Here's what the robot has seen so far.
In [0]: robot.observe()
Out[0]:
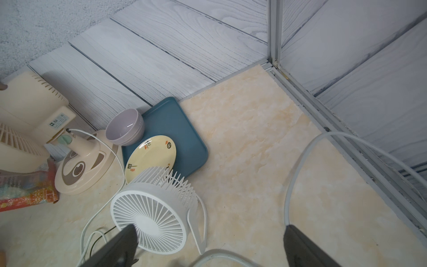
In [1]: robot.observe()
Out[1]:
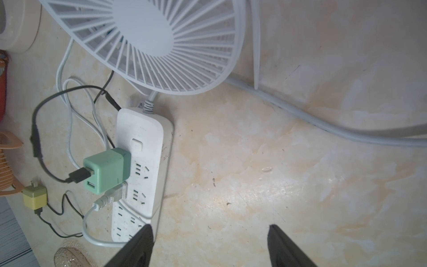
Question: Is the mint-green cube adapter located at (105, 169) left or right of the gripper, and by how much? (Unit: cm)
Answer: left by 12.2

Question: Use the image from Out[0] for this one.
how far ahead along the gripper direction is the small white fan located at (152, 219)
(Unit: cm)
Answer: 8.3

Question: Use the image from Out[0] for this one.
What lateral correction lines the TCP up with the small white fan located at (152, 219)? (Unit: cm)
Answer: left by 8.8

